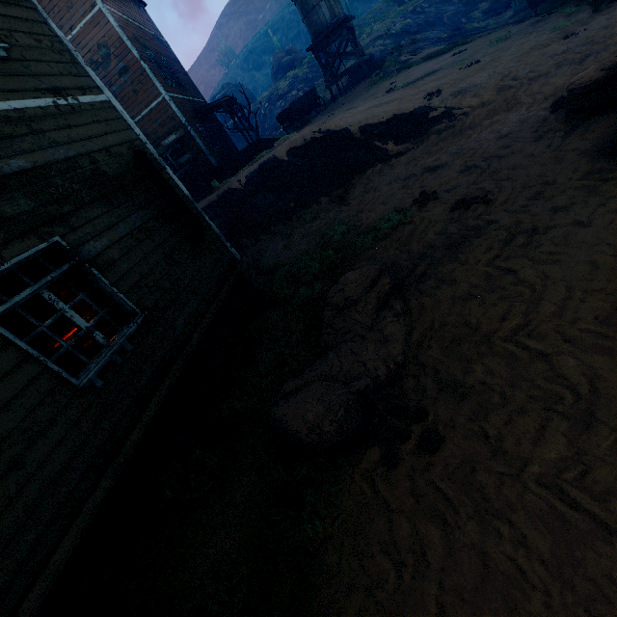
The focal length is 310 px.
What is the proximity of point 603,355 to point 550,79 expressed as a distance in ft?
29.7

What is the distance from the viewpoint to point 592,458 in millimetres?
2139

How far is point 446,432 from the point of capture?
2830mm

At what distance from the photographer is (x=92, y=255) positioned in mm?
4457

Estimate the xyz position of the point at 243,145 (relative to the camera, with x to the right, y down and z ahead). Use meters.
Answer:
(-8.08, -20.29, 38.31)

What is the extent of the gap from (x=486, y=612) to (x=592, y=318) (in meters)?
2.55

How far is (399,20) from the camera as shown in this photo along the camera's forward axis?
2989 centimetres

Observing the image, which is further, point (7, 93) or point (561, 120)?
point (561, 120)

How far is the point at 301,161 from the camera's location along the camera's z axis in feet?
39.9

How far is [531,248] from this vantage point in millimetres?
3992

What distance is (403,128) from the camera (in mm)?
10703

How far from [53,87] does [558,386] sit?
25.8ft

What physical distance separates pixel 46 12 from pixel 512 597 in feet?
78.3

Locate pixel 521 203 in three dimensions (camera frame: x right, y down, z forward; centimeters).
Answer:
(331, -163, 481)

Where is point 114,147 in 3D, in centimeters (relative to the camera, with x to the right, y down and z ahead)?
(-354, -294, 562)

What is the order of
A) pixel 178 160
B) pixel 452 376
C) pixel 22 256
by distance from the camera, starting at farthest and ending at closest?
pixel 178 160, pixel 22 256, pixel 452 376

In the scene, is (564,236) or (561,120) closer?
(564,236)

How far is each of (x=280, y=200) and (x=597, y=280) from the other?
10.9 metres

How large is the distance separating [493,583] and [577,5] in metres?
19.2

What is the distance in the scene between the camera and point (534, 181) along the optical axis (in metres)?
5.07

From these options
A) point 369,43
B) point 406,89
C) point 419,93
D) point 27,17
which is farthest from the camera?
point 369,43

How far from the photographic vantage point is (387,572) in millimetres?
2285

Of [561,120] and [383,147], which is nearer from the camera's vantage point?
[561,120]
